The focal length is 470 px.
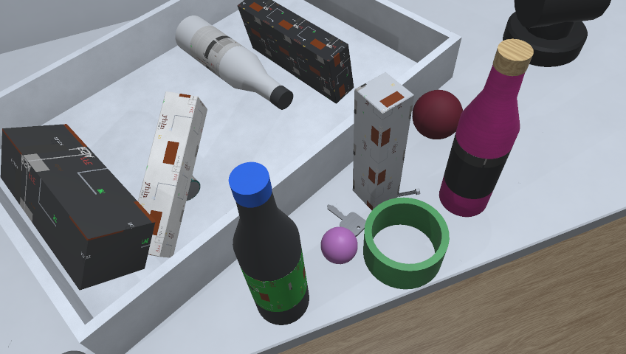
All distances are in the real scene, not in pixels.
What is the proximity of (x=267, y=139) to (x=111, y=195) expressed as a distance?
241 millimetres

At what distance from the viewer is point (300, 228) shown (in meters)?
0.587

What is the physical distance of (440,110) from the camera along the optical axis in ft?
1.995

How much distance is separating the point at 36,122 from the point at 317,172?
44.1 centimetres

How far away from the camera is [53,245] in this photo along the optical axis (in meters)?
0.484

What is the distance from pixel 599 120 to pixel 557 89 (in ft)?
0.244

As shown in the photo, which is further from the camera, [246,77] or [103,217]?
[246,77]

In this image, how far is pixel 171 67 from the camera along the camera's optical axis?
2.550 feet

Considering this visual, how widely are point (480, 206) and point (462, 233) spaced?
1.55 inches

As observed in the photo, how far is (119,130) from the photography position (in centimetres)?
69.9

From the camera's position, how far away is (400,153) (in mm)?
527

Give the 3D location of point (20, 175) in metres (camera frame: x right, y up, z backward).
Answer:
(-0.317, 0.002, -0.514)

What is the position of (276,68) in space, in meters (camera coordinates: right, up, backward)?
(-0.059, 0.174, -0.761)

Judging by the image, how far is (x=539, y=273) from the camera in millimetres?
1521

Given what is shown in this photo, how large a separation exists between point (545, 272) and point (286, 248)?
1.379 m

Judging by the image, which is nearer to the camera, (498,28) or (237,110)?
(237,110)

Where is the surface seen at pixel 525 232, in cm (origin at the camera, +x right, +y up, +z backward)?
(25.3, -6.7, -56.6)

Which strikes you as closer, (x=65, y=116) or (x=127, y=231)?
(x=127, y=231)

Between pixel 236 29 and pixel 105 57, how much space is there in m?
0.223

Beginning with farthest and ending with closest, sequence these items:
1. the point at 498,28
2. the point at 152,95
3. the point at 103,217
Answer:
1. the point at 498,28
2. the point at 152,95
3. the point at 103,217

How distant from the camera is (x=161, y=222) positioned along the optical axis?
531 mm

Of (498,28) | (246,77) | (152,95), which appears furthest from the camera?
(498,28)

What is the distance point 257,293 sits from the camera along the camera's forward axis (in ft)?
1.498
